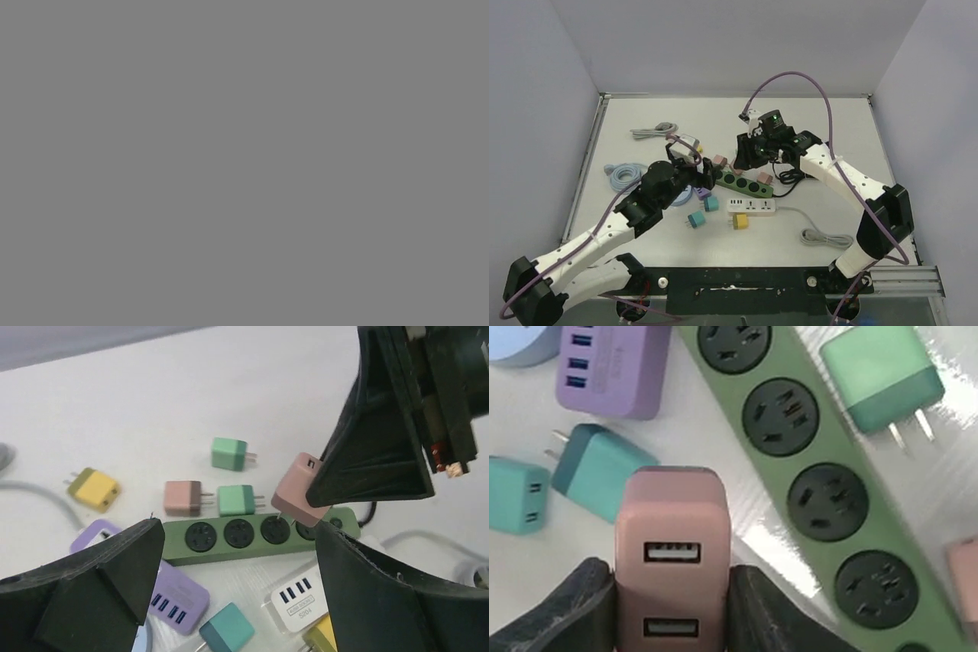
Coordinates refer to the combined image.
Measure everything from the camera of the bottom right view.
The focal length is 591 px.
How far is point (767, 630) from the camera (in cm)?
9.5
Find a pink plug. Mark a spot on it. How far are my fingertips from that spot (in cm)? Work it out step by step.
Where the fingertips would meet: pixel (671, 571), depth ~ 14.9 cm
Pink plug: pixel (672, 535), depth ~ 12.9 cm
Ahead = object depth - fingertip depth = 12.9 - 14.9 = -2.0 cm
Right of the fingertips ~ 0.1 cm
Down from the fingertips ~ -1.0 cm
Total distance = sqrt(ahead**2 + right**2 + down**2) = sqrt((-2.0)**2 + 0.1**2 + (-1.0)**2) = 2.2 cm
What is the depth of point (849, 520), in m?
0.27
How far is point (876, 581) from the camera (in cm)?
26.4
